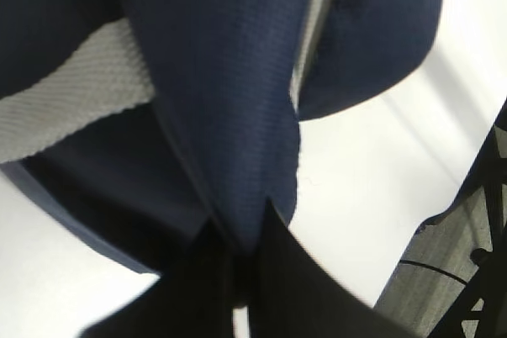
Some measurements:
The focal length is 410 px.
[INFO] the grey strap seen at (x=61, y=106) offset from fingertips (m; count right and up and forward as positive): -0.042, +0.044, -0.010
